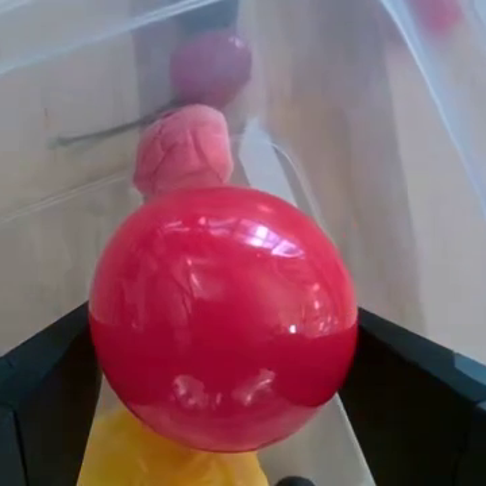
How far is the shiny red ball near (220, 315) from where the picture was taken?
It's roughly 7.1 centimetres from the lens.
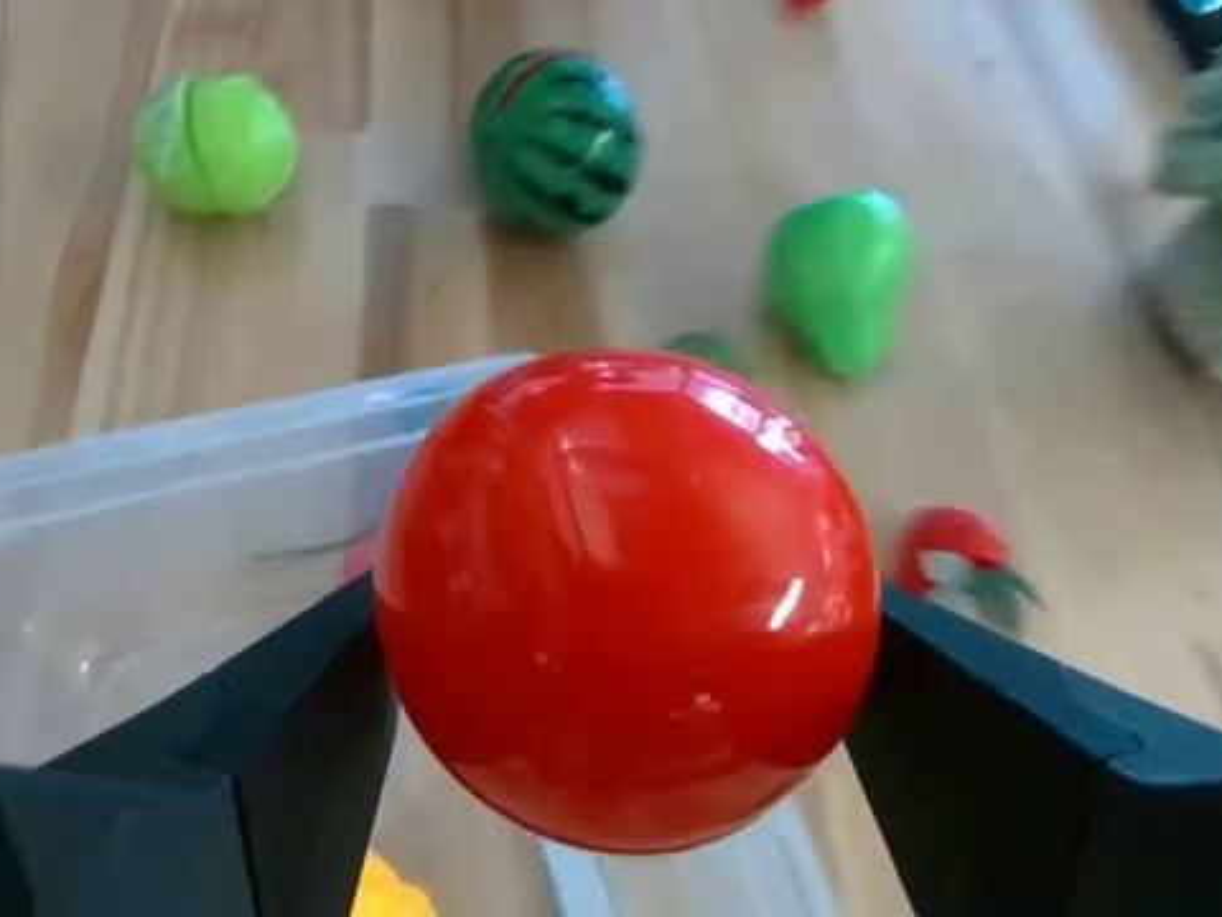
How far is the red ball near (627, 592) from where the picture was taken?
It's roughly 7.3 centimetres from the lens.
